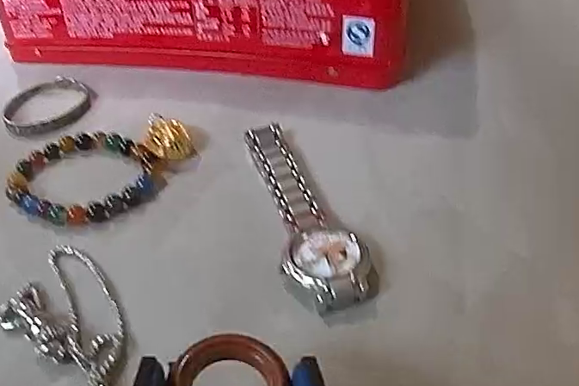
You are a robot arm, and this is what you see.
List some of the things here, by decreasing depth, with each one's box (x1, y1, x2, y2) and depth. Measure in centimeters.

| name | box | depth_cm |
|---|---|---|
| colorful beaded bracelet | [6, 116, 194, 227] | 22.4 |
| silver wristwatch | [245, 124, 376, 314] | 17.5 |

